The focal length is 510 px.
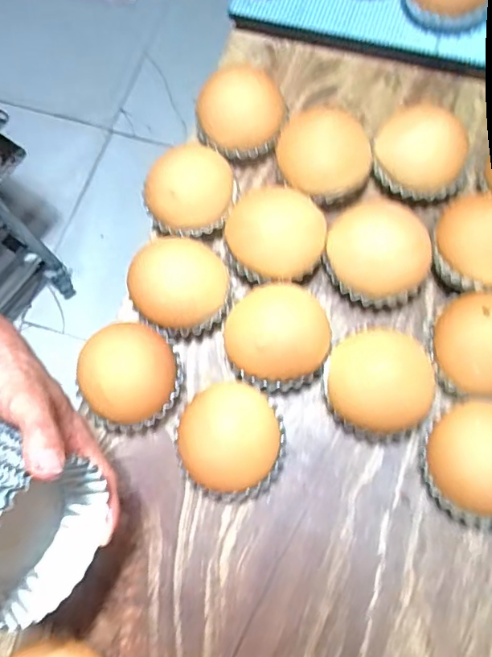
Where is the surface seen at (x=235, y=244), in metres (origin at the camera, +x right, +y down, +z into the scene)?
(-0.011, -0.082, 0.493)

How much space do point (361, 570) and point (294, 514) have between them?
0.235ft

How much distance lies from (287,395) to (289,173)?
221 millimetres

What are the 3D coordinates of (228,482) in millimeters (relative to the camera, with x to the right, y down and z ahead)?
(-15, 131, 431)

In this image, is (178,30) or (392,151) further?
(178,30)

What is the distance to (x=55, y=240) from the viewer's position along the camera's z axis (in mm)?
1347

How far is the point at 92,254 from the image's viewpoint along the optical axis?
4.483 ft

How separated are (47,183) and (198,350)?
3.682 ft

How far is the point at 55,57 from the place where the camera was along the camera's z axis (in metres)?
1.459

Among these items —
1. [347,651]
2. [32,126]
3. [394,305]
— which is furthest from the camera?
[32,126]

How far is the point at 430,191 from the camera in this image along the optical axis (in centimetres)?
50.7

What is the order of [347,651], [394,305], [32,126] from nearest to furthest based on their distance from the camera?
[347,651] < [394,305] < [32,126]

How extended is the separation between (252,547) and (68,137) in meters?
1.312

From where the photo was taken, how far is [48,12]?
4.963 feet

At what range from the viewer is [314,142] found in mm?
494

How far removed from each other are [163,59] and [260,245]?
3.866 feet

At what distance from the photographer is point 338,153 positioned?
487 millimetres

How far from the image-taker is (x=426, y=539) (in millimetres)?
441

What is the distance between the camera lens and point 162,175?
49.8 cm

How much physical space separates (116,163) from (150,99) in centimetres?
20.6

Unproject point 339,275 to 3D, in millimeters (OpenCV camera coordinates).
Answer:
(88, -49, 475)

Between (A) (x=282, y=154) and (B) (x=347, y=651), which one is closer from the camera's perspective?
(B) (x=347, y=651)

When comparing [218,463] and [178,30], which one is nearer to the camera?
[218,463]
